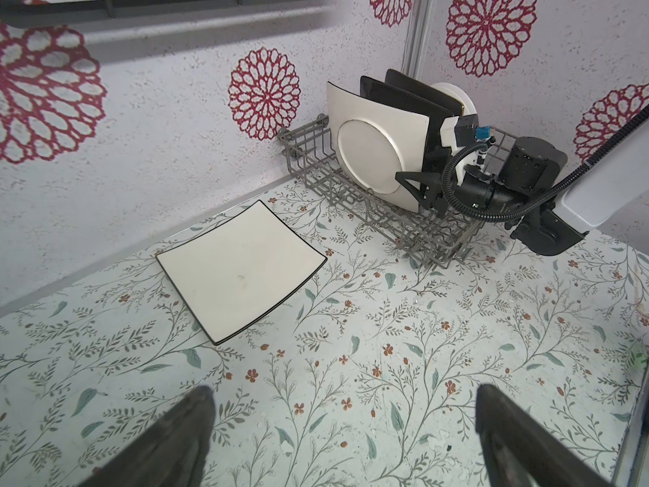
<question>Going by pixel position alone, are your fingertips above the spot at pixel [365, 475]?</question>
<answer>Yes</answer>
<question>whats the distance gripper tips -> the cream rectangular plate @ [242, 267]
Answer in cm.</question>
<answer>About 43.6cm</answer>
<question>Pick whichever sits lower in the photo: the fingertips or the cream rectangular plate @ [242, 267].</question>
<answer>The fingertips</answer>
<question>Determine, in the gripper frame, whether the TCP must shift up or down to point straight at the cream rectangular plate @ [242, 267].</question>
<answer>Down</answer>
